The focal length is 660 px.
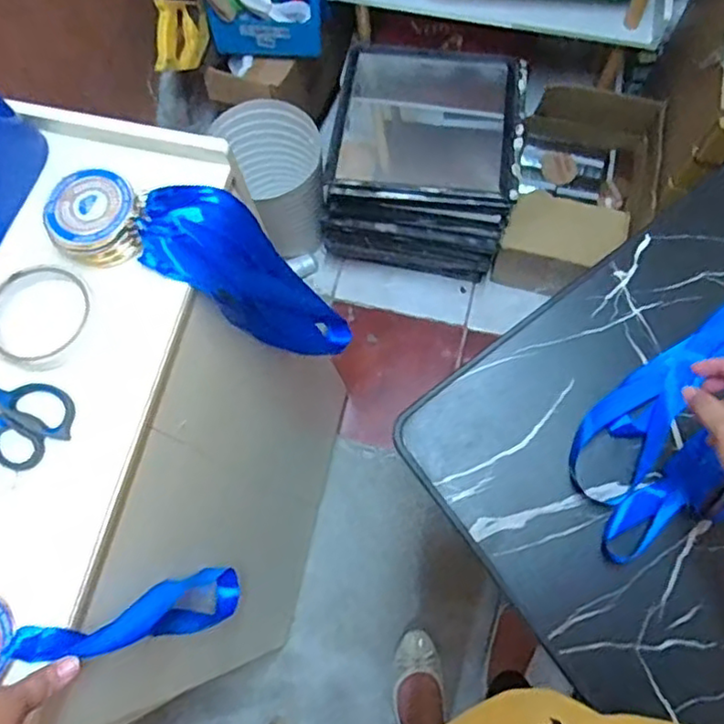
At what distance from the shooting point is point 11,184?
2.074 ft

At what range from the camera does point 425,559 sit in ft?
4.23

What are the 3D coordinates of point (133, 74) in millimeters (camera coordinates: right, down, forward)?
(-451, -580, 1335)

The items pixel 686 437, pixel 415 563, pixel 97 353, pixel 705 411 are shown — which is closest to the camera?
pixel 705 411

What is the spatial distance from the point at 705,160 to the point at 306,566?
1020 millimetres

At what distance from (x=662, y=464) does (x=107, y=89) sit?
1.14 metres

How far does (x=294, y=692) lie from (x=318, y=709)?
0.05m

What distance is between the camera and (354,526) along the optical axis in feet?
4.32

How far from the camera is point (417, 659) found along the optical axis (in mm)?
1242

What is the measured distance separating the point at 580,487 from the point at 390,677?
0.77 m

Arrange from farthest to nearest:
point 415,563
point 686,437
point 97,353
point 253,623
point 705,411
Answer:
point 415,563 → point 253,623 → point 686,437 → point 97,353 → point 705,411

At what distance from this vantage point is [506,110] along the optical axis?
1270 millimetres

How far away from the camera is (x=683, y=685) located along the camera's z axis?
0.59 metres

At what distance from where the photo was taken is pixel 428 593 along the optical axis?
4.173ft

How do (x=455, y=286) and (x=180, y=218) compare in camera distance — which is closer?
(x=180, y=218)

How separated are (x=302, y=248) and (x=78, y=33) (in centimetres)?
57.6

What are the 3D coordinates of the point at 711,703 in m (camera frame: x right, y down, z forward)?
(0.314, 0.303, 0.579)

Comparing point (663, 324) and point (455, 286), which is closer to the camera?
point (663, 324)

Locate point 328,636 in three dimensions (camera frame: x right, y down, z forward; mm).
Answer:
(-53, 509, 1282)

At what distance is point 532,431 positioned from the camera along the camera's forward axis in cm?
65.5

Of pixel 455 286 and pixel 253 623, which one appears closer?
pixel 253 623

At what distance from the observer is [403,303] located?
4.854 feet

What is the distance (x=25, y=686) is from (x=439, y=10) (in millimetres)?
1204
